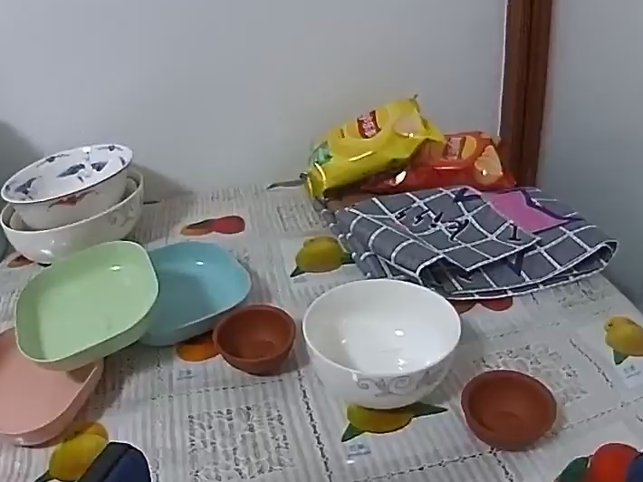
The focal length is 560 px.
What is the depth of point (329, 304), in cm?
46.3
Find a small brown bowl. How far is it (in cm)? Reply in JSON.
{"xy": [510, 409], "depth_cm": 42.2}
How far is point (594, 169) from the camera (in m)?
0.767
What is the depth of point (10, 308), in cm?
52.5
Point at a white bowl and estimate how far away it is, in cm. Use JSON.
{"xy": [379, 336], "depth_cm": 47.9}
